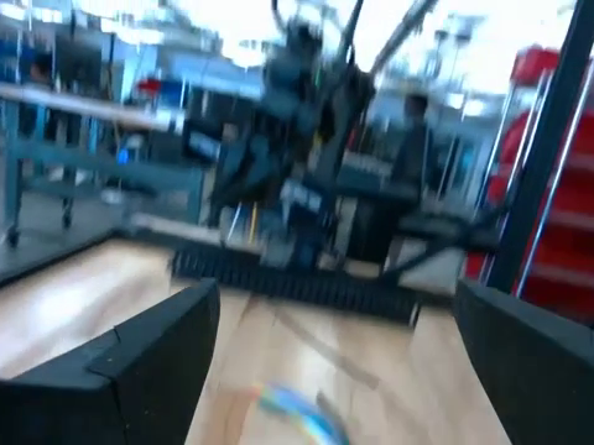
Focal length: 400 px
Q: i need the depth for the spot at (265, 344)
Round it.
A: 51 centimetres
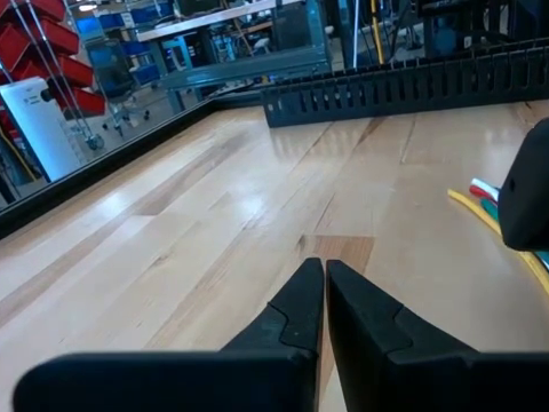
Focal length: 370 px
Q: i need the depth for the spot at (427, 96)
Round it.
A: 40 centimetres
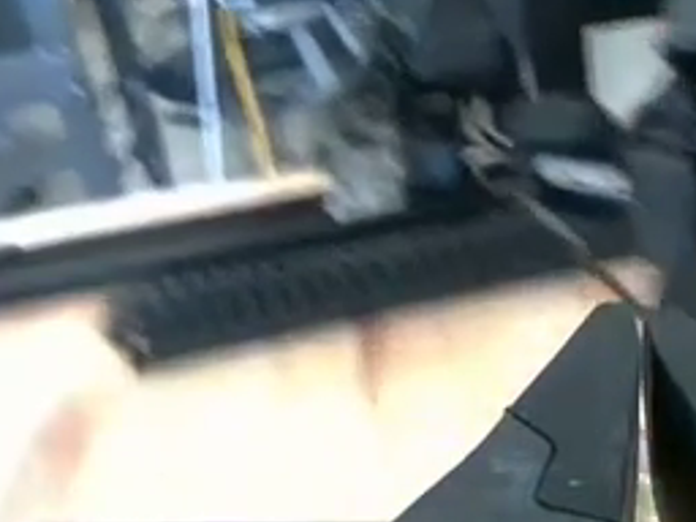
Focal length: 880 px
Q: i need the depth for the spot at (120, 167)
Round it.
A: 250 centimetres
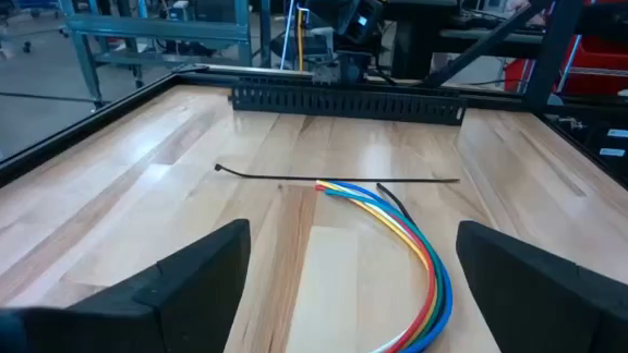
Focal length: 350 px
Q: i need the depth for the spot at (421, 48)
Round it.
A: 88 centimetres
